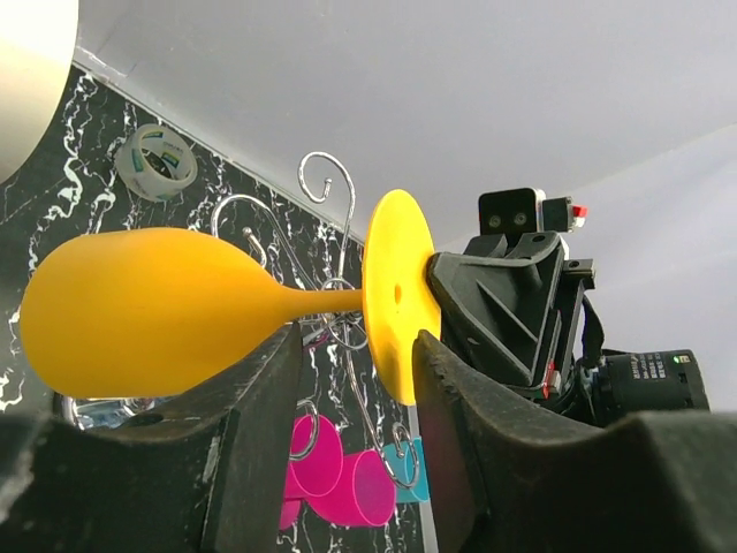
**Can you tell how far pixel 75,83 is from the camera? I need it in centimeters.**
58.9 centimeters

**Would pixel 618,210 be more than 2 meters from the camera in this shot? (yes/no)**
No

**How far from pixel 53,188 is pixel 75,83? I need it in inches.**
6.7 inches

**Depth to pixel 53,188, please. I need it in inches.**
20.3 inches

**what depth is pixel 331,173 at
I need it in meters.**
0.871 meters

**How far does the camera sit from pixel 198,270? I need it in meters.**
0.175 meters

